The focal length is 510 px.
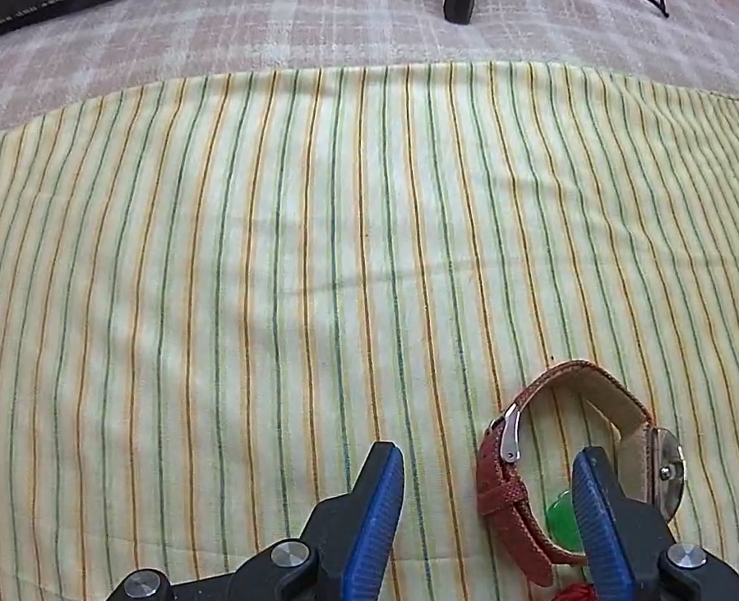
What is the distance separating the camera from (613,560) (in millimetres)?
69

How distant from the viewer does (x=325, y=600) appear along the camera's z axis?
0.226ft

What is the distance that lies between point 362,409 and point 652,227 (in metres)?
0.136

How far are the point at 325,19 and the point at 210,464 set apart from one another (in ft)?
0.660

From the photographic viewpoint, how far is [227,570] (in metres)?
0.121

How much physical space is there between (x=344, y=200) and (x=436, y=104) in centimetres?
6.1

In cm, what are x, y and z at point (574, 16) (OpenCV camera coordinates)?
(11.0, -17.1, 24.7)

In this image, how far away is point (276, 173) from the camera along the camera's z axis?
0.175 metres

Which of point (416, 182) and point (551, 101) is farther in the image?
point (551, 101)

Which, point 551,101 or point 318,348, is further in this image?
point 551,101

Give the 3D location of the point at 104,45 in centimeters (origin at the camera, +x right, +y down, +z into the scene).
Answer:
(-14.0, -12.6, 20.6)

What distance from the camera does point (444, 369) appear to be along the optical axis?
5.87 inches

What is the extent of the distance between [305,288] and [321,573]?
0.097 m

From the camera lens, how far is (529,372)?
0.493 ft

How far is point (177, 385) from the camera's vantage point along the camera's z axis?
0.466 feet

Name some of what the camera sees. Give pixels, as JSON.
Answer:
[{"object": "brown-strapped watch", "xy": [565, 461]}, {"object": "green pendant", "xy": [565, 519]}]

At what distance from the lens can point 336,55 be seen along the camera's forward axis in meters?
0.208

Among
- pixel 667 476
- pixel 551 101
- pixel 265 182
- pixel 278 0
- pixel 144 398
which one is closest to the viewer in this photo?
pixel 667 476
